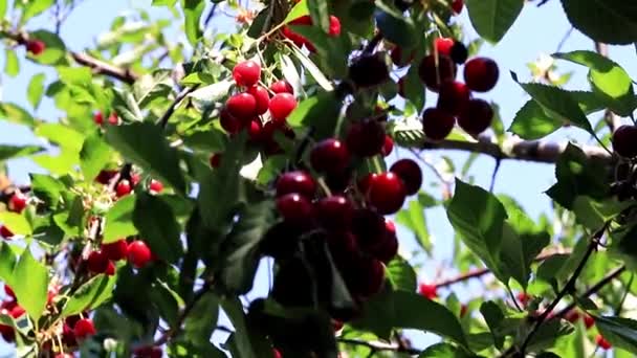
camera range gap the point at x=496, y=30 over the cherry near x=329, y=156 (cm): 13
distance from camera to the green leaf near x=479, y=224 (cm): 89
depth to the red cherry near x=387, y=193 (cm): 75
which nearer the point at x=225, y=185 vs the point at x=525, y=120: point at x=225, y=185
